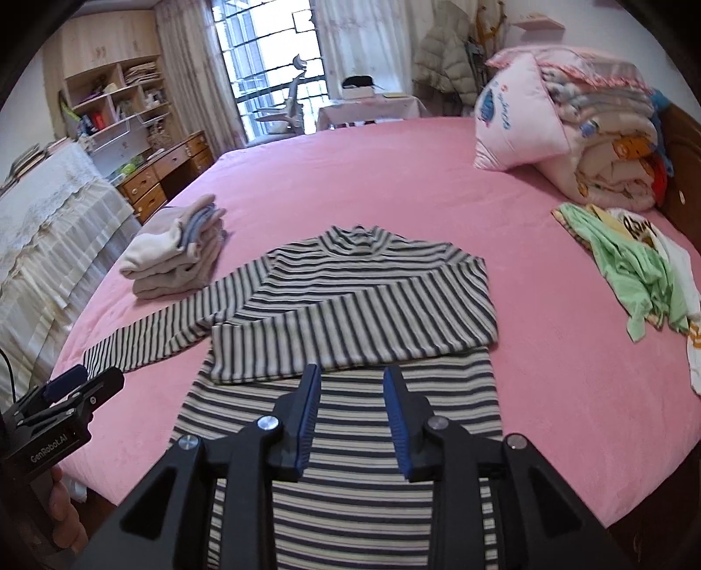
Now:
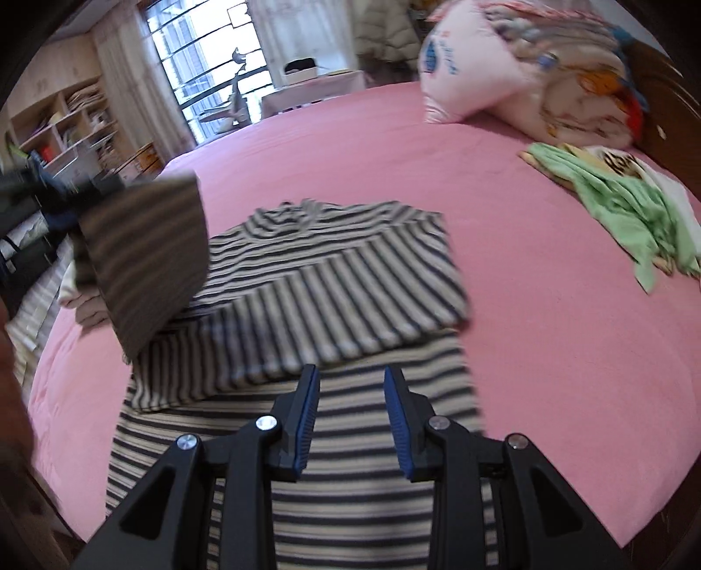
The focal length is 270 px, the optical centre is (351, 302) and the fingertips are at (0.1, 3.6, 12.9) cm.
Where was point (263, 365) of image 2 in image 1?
[346, 356]
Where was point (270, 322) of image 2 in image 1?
[352, 324]
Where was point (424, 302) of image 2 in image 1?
[468, 326]
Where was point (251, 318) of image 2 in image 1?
[335, 318]
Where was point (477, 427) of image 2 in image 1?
[496, 429]
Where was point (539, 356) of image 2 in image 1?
[543, 377]
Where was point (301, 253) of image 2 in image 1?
[374, 273]
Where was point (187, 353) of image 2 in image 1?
[273, 339]
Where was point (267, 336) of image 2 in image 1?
[350, 335]
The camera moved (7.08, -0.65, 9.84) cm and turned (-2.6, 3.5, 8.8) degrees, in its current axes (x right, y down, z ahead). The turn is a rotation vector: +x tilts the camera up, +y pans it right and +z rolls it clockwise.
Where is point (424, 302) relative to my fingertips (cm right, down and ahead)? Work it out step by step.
Match in image 1: (468, 326)
Lens distortion: too large to triangulate
Estimated depth: about 26.1 cm
Right of the camera: about 7.2 cm
Down from the camera: about 0.1 cm
Offset = (right, down, depth) - fingertips = (7.2, 0.1, 26.1) - (0.1, 3.6, 12.9) = (7.1, -3.5, 13.2) cm
Between the fingers? no
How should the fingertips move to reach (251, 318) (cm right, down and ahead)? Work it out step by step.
Match in image 1: (335, 318)
Lens distortion: too large to triangulate
Estimated depth: about 29.8 cm
Right of the camera: about -11.7 cm
Down from the camera: about 1.9 cm
Offset = (right, down, depth) - fingertips = (-11.7, 1.9, 29.8) - (0.1, 3.6, 12.9) = (-11.8, -1.7, 16.9) cm
Between the fingers? no
